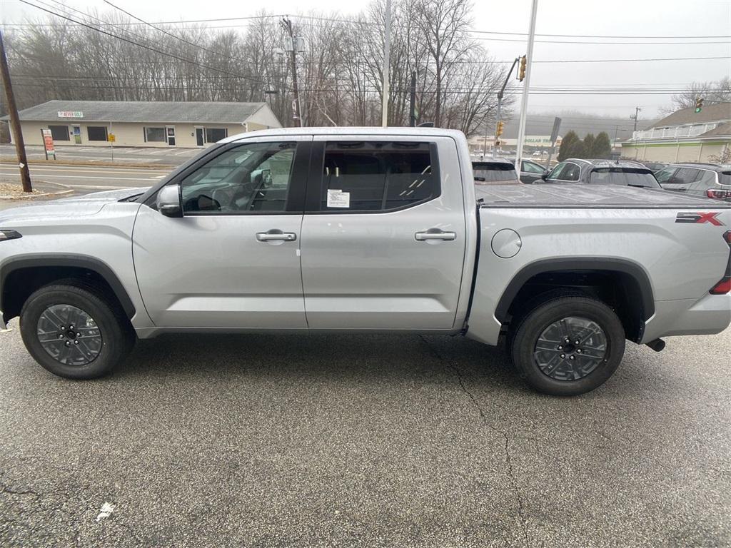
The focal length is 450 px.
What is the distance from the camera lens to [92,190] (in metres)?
18.3

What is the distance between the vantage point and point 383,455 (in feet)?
8.93

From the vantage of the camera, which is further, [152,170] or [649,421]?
[152,170]

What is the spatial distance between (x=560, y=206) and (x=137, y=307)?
3.06 meters

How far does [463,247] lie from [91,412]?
2.80m

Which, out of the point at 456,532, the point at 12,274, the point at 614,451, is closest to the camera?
the point at 456,532

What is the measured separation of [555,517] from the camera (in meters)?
2.27

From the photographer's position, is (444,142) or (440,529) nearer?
(440,529)

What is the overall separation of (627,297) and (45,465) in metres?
3.86

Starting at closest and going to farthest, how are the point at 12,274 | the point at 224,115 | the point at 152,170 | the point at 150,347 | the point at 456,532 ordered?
the point at 456,532 → the point at 12,274 → the point at 150,347 → the point at 152,170 → the point at 224,115

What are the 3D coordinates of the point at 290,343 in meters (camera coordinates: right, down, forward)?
(-0.72, 0.66, 4.31)

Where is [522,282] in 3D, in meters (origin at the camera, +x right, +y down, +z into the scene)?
(1.08, 0.06, 3.09)

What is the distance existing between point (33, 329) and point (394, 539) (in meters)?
3.01

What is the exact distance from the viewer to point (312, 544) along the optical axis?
2.08 meters

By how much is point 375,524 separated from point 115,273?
2387 mm

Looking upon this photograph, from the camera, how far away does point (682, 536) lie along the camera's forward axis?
2152mm

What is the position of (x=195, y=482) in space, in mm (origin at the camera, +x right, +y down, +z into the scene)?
(-929, 1139, 2467)

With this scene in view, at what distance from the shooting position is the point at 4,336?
14.3 feet

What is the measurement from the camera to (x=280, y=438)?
287 centimetres

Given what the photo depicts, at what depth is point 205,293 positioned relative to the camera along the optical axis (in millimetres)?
3252

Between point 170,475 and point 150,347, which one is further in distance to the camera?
point 150,347

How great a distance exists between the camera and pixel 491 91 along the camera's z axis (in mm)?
42594

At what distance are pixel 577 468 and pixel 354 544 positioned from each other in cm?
140
